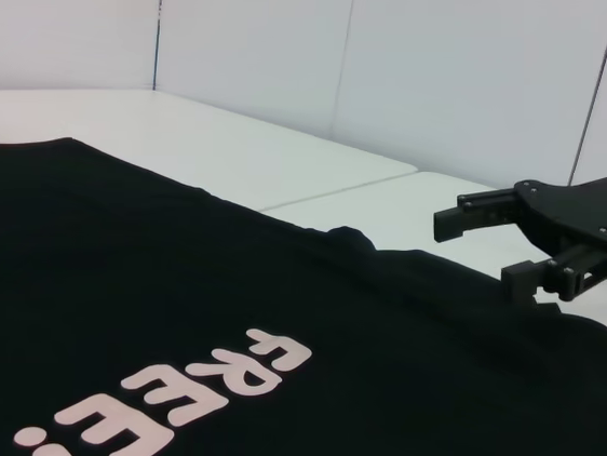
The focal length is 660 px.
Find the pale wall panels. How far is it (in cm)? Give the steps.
Pixel: (455, 45)
Edges: (352, 35), (596, 72)
Apparent size = sqrt((596 - 352)^2 + (72 - 35)^2) = 247 px
Real size: about 33.3 cm
Depth = focal length * real size / apparent size = 660 * 33.3 / 247 = 89.0 cm
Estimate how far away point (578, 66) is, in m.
0.80
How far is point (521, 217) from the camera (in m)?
0.45
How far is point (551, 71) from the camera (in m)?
0.81
